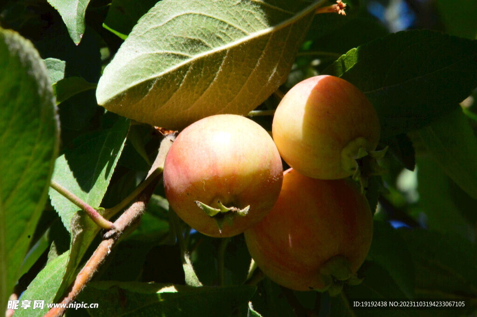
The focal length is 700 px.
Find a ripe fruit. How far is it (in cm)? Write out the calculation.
Pixel: (312, 233)
Opposite edges: (262, 270), (364, 197)
Size in pixels = √((364 - 262)² + (270 - 197)²) = 125 px
Physical size ≈ 4.1 cm
Distance from the camera = focal length × physical size / size in pixels = 700 × 4.1 / 125 = 23.0 cm
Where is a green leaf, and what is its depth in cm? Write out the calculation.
Pixel: (87, 168)
Opposite edges: (58, 213), (121, 118)
Size in pixels = √((121 - 58)² + (213 - 118)²) = 114 px
Physical size ≈ 4.0 cm
Distance from the camera = focal length × physical size / size in pixels = 700 × 4.0 / 114 = 24.6 cm
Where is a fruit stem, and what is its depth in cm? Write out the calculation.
Pixel: (83, 206)
Opposite edges: (51, 182), (112, 228)
Size in pixels = √((112 - 51)² + (228 - 182)²) = 76 px
Physical size ≈ 2.4 cm
Distance from the camera = focal length × physical size / size in pixels = 700 × 2.4 / 76 = 22.1 cm
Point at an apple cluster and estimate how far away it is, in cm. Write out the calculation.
Pixel: (276, 201)
Opposite edges: (165, 163), (365, 199)
Size in pixels = √((365 - 165)² + (199 - 163)²) = 203 px
Physical size ≈ 6.4 cm
Distance from the camera = focal length × physical size / size in pixels = 700 × 6.4 / 203 = 22.1 cm
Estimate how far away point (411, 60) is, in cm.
24.1
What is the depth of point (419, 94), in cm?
24.3
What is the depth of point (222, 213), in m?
0.206
